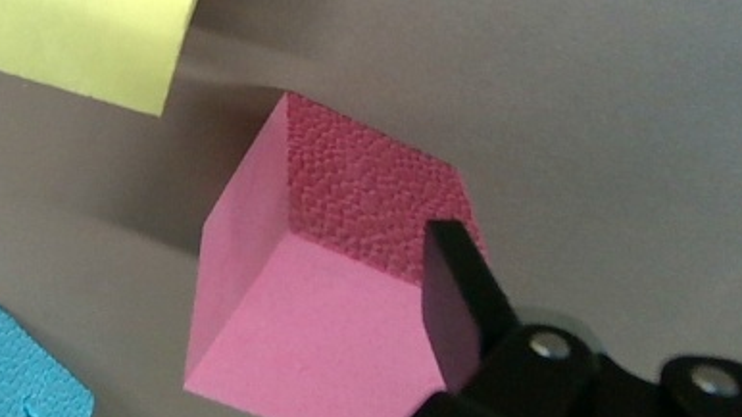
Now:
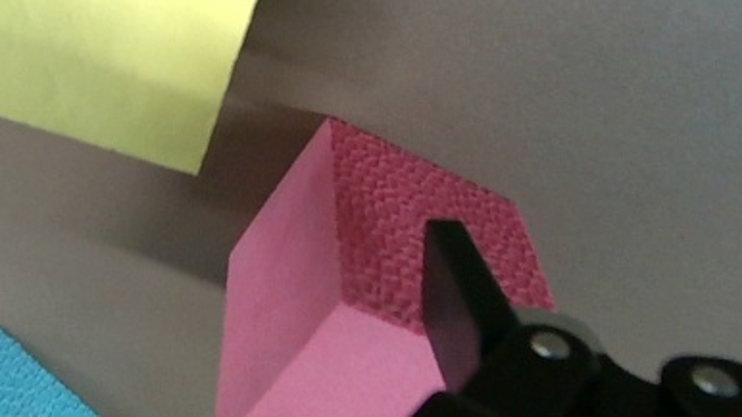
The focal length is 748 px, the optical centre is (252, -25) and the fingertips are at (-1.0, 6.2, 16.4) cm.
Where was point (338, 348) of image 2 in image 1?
[288, 275]
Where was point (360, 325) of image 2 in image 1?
[306, 253]
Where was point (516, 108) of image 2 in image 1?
[449, 79]
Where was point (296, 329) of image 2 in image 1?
[254, 265]
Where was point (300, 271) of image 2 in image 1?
[258, 218]
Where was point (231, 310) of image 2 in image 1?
[202, 270]
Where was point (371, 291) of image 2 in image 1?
[316, 224]
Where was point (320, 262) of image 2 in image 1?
[273, 206]
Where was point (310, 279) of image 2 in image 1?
[265, 222]
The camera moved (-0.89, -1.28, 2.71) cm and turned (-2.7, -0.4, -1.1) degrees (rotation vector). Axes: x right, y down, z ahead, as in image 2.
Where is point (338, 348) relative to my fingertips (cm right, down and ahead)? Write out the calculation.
Match in image 1: (288, 275)
Lens distortion: small
Corrected for the turn = (288, 275) rotated by (2.7, 0.4, 1.1) degrees = (287, 236)
Parallax in y = 236 − 348 = -112 px
Pixels from centre = 236 − (-25) = 261 px
Depth = (focal length × move down − pixels from centre × move ahead) / parallax = (748 × (-1.28) − 261 × 2.71) / (-112) = (-957.44 − 707.31) / (-112) = -1664.75 / (-112) = 14.9 cm
Right of the camera = (x − centre x) × depth / focal length = (338 − 252) × 14.9 / 748 = 1.7 cm
Down from the camera = (y − centre y) × depth / focal length = (348 − (-25)) × 14.9 / 748 = 7.4 cm
From the fingertips = (right, down, depth) − fingertips = (1.7, 7.4, 14.9) − (-1.0, 6.2, 16.4) = (2.7, 1.2, -1.5) cm
Between the fingers? maybe
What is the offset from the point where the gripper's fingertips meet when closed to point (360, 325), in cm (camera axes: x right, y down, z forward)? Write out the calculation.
Match in image 1: (306, 253)
Lens distortion: small
Corrected for the turn = (306, 253) rotated by (2.7, 0.4, 1.1) degrees = (305, 215)
Parallax in y = 215 − 325 = -110 px
Pixels from centre = 215 − (-25) = 240 px
Depth = (focal length × move down − pixels from centre × move ahead) / parallax = (748 × (-1.28) − 240 × 2.71) / (-110) = (-957.44 − 650.4) / (-110) = -1607.84 / (-110) = 14.6 cm
Right of the camera = (x − centre x) × depth / focal length = (360 − 252) × 14.6 / 748 = 2.1 cm
Down from the camera = (y − centre y) × depth / focal length = (325 − (-25)) × 14.6 / 748 = 6.8 cm
From the fingertips = (right, down, depth) − fingertips = (2.1, 6.8, 14.6) − (-1.0, 6.2, 16.4) = (3.1, 0.6, -1.8) cm
Between the fingers? maybe
